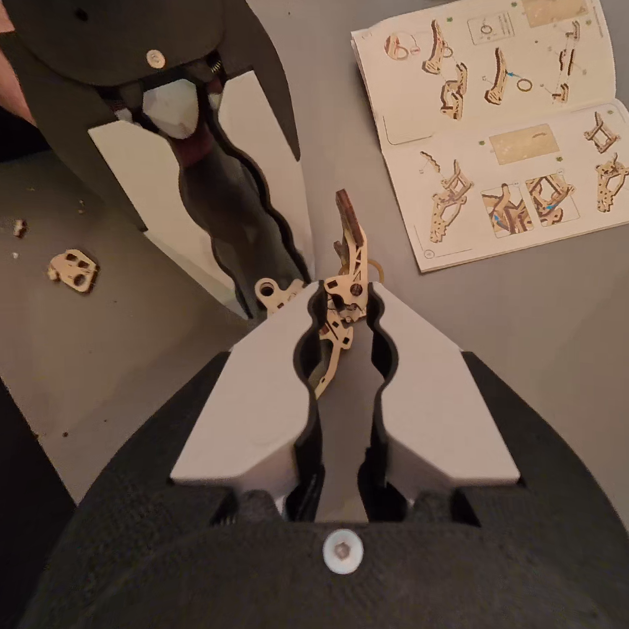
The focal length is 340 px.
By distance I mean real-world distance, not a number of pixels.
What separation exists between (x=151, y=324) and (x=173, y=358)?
0.027m

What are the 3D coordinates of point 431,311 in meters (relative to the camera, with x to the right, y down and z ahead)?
(0.070, -0.001, 0.195)

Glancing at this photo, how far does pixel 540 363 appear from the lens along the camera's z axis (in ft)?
0.587

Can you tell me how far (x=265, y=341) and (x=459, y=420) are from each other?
56 millimetres

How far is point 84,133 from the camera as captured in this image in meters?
0.140

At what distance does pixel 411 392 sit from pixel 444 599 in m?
0.041

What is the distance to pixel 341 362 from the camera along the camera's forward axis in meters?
0.195

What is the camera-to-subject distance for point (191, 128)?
0.176 metres

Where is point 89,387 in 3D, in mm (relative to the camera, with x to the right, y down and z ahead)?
(-130, 44, 211)

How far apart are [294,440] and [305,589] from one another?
2.7 cm

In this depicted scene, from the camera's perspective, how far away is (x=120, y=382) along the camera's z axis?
0.210 metres

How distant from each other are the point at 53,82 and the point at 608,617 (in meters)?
0.204

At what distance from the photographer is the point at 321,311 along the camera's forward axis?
12.2 centimetres

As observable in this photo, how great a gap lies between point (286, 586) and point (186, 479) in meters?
0.028

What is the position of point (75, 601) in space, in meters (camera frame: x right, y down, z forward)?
(-0.033, 0.041, 0.050)

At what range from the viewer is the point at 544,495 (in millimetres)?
56

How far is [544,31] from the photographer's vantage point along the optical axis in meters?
0.212

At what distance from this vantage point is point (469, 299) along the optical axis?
19.4 centimetres
